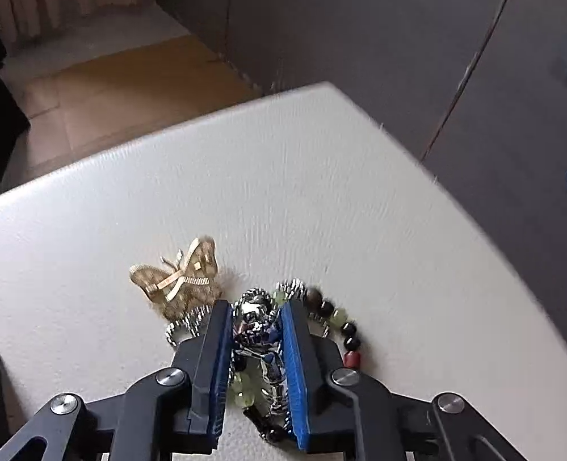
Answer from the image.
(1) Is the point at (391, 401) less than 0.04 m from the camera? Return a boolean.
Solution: False
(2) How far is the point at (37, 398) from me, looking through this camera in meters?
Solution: 0.106 m.
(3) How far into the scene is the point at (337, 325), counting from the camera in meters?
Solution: 0.149 m.
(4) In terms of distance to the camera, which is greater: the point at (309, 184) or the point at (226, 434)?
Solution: The point at (309, 184).
